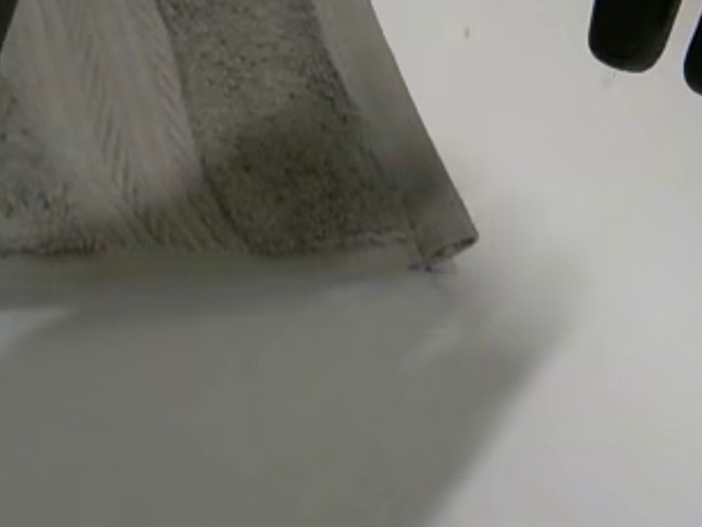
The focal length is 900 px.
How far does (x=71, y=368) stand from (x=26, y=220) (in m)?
0.036

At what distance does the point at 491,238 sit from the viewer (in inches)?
10.12

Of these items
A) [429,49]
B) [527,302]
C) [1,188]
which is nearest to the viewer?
[1,188]

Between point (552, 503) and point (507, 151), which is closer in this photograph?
point (552, 503)

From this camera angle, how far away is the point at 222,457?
0.166 meters

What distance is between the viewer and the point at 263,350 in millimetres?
186

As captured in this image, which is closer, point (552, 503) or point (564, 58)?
point (552, 503)

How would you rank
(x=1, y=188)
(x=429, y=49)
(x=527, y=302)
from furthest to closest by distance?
1. (x=429, y=49)
2. (x=527, y=302)
3. (x=1, y=188)

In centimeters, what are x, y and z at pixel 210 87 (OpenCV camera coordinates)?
(-3.3, -4.1, 21.3)

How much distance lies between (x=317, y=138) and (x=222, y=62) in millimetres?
29

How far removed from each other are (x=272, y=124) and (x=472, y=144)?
0.319 ft

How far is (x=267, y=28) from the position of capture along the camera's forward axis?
22.4 cm

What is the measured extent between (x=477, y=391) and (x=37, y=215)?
10.4 cm

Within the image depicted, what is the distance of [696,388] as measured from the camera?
9.99 inches

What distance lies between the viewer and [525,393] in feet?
0.712

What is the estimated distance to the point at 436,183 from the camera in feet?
0.778

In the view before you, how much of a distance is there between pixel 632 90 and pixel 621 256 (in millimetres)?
146

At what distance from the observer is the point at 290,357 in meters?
0.188

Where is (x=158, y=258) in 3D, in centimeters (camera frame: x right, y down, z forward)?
(-4.0, -0.1, 19.0)

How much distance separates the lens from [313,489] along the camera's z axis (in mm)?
171

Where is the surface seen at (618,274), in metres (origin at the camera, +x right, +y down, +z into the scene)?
(0.083, 0.004, 0.278)

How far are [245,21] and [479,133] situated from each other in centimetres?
10.6

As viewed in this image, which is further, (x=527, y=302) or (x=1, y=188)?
(x=527, y=302)
